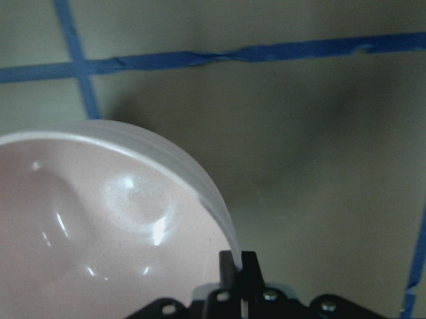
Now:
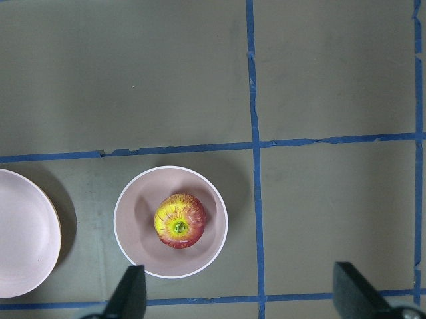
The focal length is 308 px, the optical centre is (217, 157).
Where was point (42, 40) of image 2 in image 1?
out of view
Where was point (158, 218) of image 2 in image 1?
out of view
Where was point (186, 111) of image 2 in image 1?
out of view
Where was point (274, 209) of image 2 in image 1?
hidden
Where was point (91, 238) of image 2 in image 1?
out of view
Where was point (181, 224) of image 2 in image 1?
out of view
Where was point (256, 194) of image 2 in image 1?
hidden
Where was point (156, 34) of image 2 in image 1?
out of view
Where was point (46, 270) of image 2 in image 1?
out of view
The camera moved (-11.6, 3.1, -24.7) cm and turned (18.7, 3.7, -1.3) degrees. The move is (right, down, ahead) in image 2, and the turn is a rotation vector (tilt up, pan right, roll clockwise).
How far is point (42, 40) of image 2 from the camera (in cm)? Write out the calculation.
Match in image 1: out of view, so can't triangulate
Depth: about 45.0 cm
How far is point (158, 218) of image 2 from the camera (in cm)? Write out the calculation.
Match in image 1: out of view, so can't triangulate
Depth: about 40.8 cm
